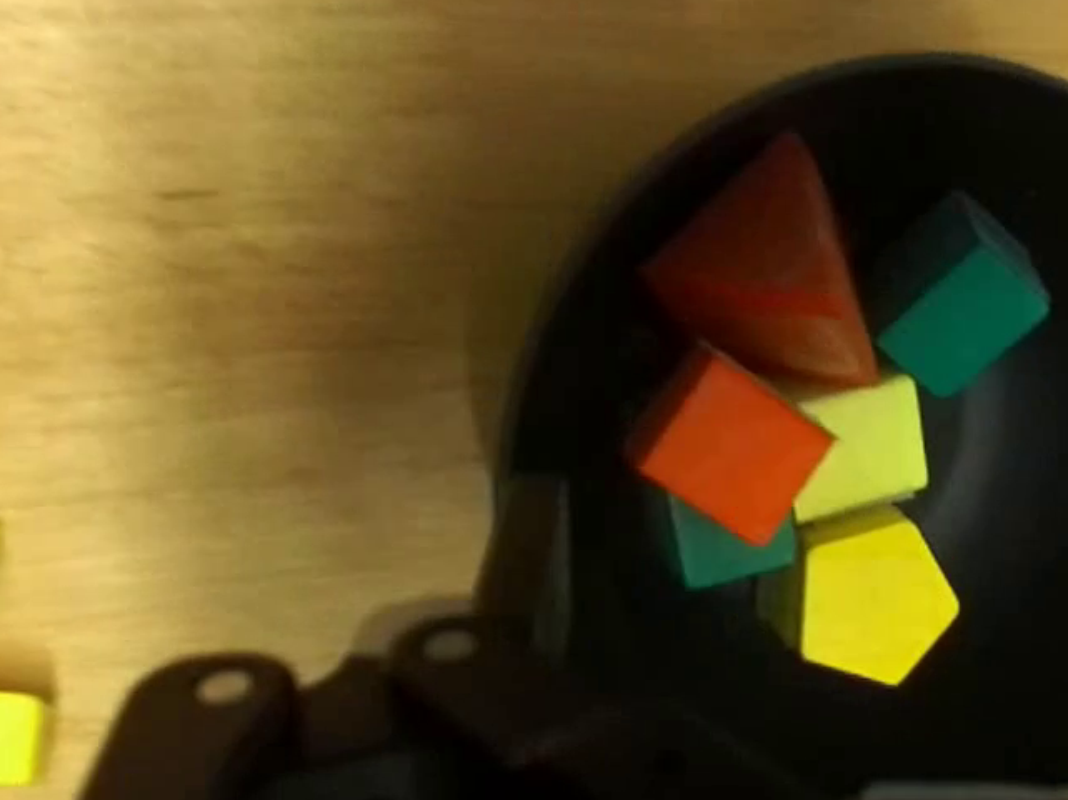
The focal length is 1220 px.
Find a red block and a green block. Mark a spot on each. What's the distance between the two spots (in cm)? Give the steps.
Red block: pixel (747, 277), depth ≈ 25.1 cm
Green block: pixel (955, 299), depth ≈ 26.7 cm
Offset across the image ≈ 4.6 cm
Depth offset = 26.7 − 25.1 = 1.6 cm
Total distance = √(offset across the image² + depth offset²) = √(4.6² + 1.6²) = 4.9 cm
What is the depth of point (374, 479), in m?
0.283
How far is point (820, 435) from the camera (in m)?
0.246
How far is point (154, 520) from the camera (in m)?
0.272
